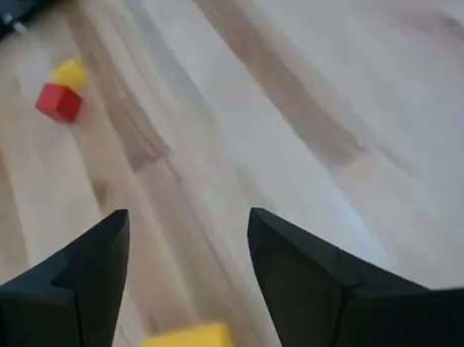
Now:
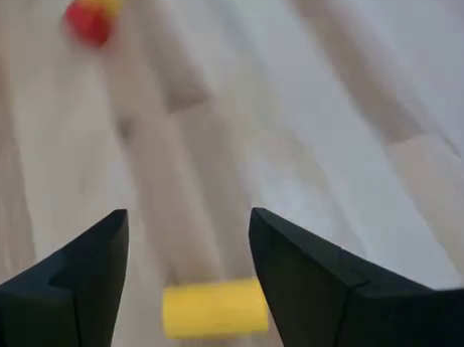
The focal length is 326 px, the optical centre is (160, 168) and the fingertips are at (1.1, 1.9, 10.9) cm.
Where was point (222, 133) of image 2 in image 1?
[181, 182]
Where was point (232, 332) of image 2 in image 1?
out of view
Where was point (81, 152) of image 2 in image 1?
[67, 217]
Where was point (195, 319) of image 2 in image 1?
out of view
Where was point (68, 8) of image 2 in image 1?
[42, 90]
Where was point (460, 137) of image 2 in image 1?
[401, 148]
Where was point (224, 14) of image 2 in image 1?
[172, 68]
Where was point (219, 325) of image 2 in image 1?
out of view
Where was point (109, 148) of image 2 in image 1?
[90, 210]
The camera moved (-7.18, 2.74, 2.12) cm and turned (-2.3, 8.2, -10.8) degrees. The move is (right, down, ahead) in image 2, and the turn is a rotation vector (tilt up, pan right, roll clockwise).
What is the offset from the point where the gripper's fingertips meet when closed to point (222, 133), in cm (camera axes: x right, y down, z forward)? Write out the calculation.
Same point in image 1: (181, 182)
Lens distortion: small
With the camera's turn undone = (181, 182) rotated by (2.3, -8.2, 10.8) degrees = (133, 168)
Disparity in x = 133 - 222 = -89 px
Pixels from centre = 133 - 160 = -27 px
Depth = (focal length · move right - pixels from centre · move ahead) / disparity = (326 · (-7.18) - (-27) · 2.12) / (-89) = (-2340.68 - (-57.24)) / (-89) = -2283.44 / (-89) = 25.7 cm
Right of the camera = (x - centre x) · depth / focal length = (222 - 160) · 25.7 / 326 = 4.9 cm
Down from the camera = (y - centre y) · depth / focal length = (133 - 168) · 25.7 / 326 = -2.8 cm
Offset = (right, down, depth) - fingertips = (4.9, -2.8, 25.7) - (1.1, 1.9, 10.9) = (3.8, -4.7, 14.8) cm
If I closed now, would that point be between the fingertips? no
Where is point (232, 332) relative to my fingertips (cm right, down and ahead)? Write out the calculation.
Same point in image 1: out of view, so can't triangulate
Depth by eye ≈ 18.6 cm
Right of the camera = (x - centre x) · depth / focal length = (232 - 160) · 18.6 / 326 = 4.1 cm
Down from the camera = (y - centre y) · depth / focal length = (332 - 168) · 18.6 / 326 = 9.4 cm
Offset = (right, down, depth) - fingertips = (4.1, 9.4, 18.6) - (1.1, 1.9, 10.9) = (3.0, 7.5, 7.7) cm
If I closed now, would that point be between the fingertips? no
